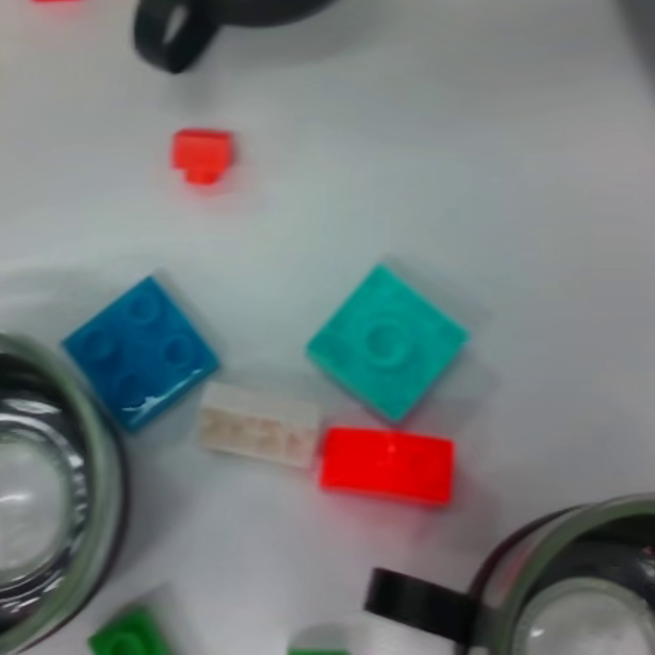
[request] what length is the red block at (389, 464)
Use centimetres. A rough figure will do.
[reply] 3
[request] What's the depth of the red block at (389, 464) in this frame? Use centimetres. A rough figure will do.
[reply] 22
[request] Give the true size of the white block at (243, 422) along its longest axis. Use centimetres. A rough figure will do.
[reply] 3
